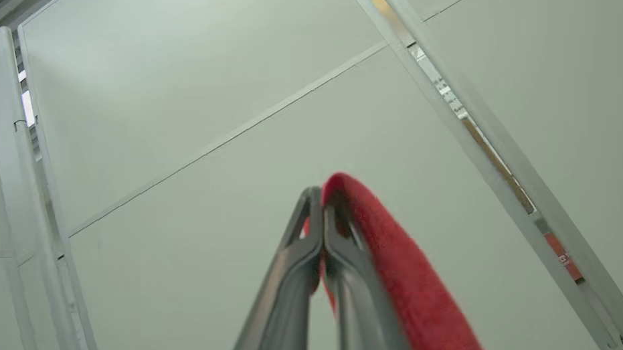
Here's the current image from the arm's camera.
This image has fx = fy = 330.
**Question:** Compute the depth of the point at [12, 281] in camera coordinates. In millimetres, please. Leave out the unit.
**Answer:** 703

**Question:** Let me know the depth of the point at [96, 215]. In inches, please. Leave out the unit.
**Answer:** 32.3

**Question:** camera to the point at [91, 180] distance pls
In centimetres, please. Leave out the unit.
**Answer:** 84.4

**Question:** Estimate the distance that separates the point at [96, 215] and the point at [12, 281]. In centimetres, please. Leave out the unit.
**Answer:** 21.8

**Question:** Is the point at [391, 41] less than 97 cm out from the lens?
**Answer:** Yes.

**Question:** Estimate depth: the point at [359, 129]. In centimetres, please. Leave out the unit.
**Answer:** 71.9

